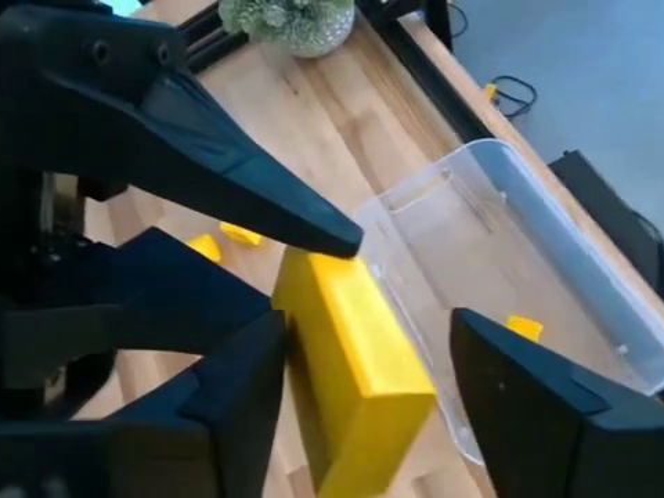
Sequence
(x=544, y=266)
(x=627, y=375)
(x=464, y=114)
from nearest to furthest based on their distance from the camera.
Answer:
(x=627, y=375)
(x=544, y=266)
(x=464, y=114)

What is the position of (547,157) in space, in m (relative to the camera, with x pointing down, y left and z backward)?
(-0.266, -0.624, -1.298)

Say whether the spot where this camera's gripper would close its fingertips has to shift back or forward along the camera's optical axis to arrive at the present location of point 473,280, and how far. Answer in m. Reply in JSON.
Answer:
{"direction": "forward", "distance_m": 0.268}

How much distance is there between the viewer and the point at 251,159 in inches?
4.25

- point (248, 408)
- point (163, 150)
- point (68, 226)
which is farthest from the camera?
point (68, 226)

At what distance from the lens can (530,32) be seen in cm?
146.0

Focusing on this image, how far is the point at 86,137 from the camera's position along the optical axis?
9.6 centimetres

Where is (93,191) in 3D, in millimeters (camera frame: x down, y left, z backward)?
(-17, 71, -133)

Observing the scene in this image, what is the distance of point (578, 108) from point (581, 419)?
1.508m

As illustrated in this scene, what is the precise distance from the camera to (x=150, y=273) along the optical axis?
134 mm

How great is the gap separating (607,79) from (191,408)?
1.603 meters

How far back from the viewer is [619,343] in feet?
1.058

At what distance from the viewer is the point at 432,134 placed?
1.438ft

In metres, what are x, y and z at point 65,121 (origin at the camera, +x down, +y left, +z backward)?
(-0.026, 0.055, -0.092)

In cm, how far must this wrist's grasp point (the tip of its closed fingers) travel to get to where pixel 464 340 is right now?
2.2

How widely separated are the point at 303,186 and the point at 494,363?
5.9 cm

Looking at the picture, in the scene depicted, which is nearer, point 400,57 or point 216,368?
point 216,368

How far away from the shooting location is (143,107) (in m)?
0.103

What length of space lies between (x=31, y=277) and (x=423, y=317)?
30.6 centimetres

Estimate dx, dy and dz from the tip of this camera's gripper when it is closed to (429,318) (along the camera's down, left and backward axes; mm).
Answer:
(40, -71, -268)

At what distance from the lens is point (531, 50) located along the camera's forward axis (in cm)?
143.4

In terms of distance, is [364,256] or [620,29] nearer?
[364,256]

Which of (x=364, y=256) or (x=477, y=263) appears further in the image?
(x=364, y=256)

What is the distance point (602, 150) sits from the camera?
1.258 meters

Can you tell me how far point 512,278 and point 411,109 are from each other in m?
0.199

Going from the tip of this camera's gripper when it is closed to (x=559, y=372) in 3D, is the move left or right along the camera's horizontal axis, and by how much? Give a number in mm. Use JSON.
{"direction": "right", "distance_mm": 26}
